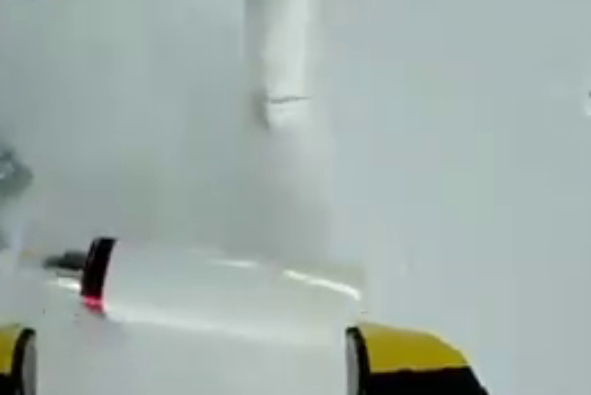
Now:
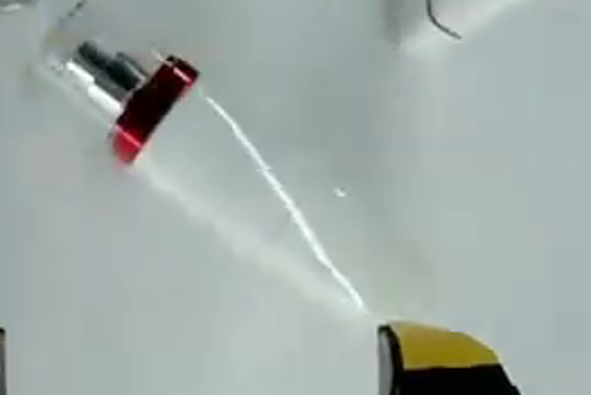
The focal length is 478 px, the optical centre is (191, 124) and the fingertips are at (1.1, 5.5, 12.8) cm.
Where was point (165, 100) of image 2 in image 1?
[105, 266]
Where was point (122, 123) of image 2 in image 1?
[84, 293]
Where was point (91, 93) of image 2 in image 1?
[60, 284]
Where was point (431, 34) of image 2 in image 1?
[282, 107]
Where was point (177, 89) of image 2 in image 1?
[108, 255]
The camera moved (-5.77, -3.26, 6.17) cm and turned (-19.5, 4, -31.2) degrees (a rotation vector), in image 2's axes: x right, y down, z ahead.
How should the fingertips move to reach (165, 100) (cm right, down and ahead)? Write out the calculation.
Same point in image 1: (105, 266)
Lens distortion: too large to triangulate
Depth by eye: about 16.6 cm
Right of the camera = (x - centre x) * depth / focal length = (165 - 191) * 16.6 / 478 = -0.9 cm
Down from the camera = (y - centre y) * depth / focal length = (100 - 124) * 16.6 / 478 = -0.8 cm
From the fingertips = (right, down, depth) - fingertips = (-0.9, -0.8, 16.6) - (1.1, 5.5, 12.8) = (-2.0, -6.3, 3.8) cm
Between the fingers? no
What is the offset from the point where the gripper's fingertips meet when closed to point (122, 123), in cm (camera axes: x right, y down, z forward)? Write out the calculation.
Same point in image 1: (84, 293)
Lens distortion: too large to triangulate
Depth by eye: about 16.5 cm
Right of the camera = (x - centre x) * depth / focal length = (122 - 191) * 16.5 / 478 = -2.4 cm
Down from the camera = (y - centre y) * depth / focal length = (123 - 124) * 16.5 / 478 = 0.0 cm
From the fingertips = (right, down, depth) - fingertips = (-2.4, 0.0, 16.5) - (1.1, 5.5, 12.8) = (-3.5, -5.5, 3.7) cm
Between the fingers? no
